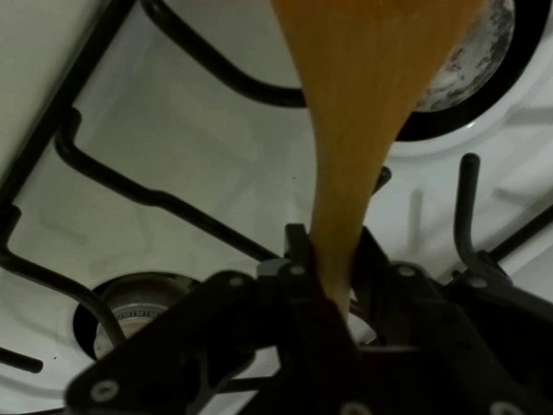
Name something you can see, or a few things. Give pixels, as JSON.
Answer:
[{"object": "spoon", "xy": [366, 75]}]

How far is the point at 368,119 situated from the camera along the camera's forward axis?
0.374ft

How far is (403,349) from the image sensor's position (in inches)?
3.92

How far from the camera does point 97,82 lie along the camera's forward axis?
0.165 meters

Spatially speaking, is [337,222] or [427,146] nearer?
[337,222]

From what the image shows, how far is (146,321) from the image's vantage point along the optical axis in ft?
0.758

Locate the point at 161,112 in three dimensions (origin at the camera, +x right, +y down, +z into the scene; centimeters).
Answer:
(-4.9, -4.1, 17.9)

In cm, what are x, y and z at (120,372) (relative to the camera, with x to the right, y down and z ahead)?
(-3.2, 3.3, 8.4)

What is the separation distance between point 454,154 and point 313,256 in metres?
0.113

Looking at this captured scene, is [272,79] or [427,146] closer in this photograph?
[272,79]

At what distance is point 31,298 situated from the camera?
0.740ft

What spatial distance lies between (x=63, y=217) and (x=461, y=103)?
7.75 inches

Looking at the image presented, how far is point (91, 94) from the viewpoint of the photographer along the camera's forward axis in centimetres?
16.8

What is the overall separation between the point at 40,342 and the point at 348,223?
0.212 meters

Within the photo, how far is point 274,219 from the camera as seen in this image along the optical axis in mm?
223

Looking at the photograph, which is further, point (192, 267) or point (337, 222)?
point (192, 267)

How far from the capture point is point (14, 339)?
23.9cm

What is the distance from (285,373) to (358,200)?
6.2cm
